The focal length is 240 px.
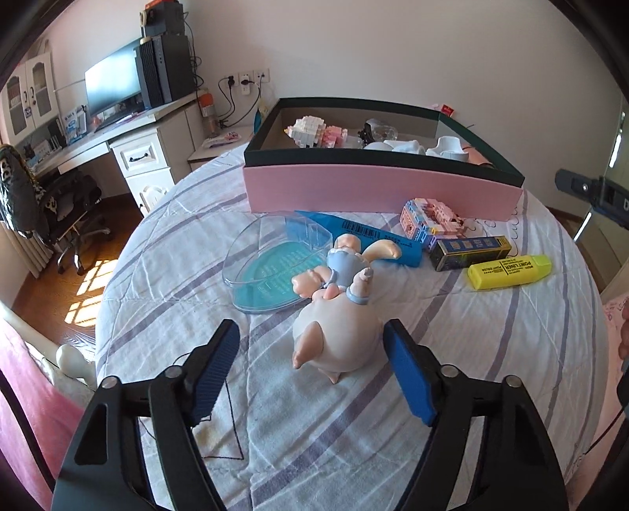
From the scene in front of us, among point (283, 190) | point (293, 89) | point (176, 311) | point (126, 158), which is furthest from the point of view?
point (293, 89)

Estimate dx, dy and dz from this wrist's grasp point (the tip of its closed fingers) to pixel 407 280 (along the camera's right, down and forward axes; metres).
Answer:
(0.068, -0.020, 0.028)

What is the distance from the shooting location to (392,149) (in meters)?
0.199

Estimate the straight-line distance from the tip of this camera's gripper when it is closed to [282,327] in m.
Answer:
0.017

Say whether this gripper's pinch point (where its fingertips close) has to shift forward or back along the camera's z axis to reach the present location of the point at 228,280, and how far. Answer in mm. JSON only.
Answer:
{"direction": "forward", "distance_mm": 28}

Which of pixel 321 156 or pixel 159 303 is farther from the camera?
pixel 321 156

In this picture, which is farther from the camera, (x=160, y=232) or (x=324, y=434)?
(x=160, y=232)

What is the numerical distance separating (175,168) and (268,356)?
1.086 m

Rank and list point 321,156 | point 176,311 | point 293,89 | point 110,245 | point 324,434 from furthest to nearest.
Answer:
1. point 110,245
2. point 293,89
3. point 321,156
4. point 176,311
5. point 324,434

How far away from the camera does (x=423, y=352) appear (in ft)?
0.267

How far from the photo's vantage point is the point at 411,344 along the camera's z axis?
0.087 meters

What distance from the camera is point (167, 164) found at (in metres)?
0.852

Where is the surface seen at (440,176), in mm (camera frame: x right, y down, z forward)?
(113, -71, 178)

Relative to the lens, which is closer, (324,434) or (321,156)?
(324,434)

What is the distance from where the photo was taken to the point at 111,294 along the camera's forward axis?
5.86 inches

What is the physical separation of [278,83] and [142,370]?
1391mm

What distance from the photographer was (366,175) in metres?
0.184

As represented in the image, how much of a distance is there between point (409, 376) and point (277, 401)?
0.218 feet

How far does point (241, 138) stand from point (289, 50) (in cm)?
56.0

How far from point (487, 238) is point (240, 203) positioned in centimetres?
22.6

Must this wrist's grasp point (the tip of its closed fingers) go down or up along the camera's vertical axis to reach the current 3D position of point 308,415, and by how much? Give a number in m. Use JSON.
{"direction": "down", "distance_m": 0.042}

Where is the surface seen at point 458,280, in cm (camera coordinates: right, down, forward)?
(11.3, 1.6, 15.8)

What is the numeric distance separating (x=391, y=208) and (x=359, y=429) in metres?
0.178

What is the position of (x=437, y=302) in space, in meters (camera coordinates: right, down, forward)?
(0.086, 0.029, 0.145)

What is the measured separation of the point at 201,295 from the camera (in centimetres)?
15.0

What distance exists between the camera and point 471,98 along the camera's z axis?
0.984m

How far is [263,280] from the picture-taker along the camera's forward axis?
0.159m
